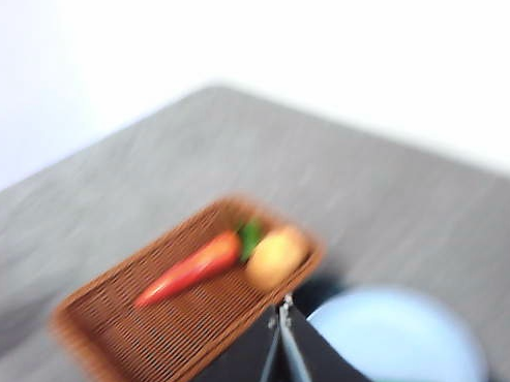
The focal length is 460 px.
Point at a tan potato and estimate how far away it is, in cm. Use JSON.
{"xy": [282, 250], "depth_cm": 53.8}
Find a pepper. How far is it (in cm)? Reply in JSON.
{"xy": [217, 255], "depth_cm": 59.9}
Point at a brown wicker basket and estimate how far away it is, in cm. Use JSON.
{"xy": [142, 353], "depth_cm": 54.9}
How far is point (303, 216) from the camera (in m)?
0.713
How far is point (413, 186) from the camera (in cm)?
74.3
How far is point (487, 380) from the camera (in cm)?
49.1
